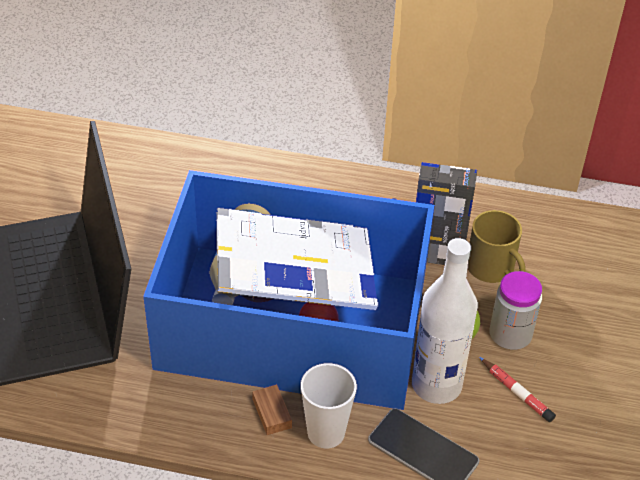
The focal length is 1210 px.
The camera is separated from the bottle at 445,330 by 1.66 meters.
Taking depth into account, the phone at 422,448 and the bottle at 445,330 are 0.19 meters apart.
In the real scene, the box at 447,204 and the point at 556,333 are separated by 0.26 meters, point to point.
